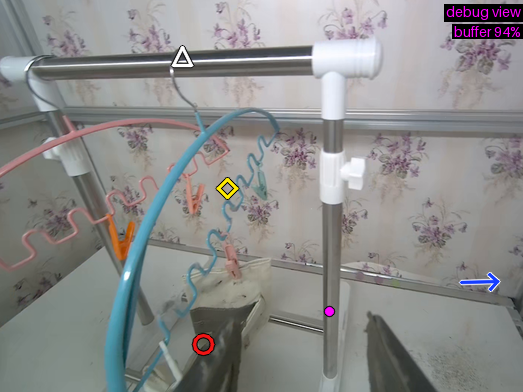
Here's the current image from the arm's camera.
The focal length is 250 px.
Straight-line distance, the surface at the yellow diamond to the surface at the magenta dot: 18.0 inches.
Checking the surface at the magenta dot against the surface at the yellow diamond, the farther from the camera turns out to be the surface at the yellow diamond.
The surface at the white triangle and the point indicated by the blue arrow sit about 31.5 inches from each other.
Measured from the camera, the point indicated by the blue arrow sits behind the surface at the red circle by 3.0 inches.
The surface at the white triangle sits 10.4 inches from the camera.
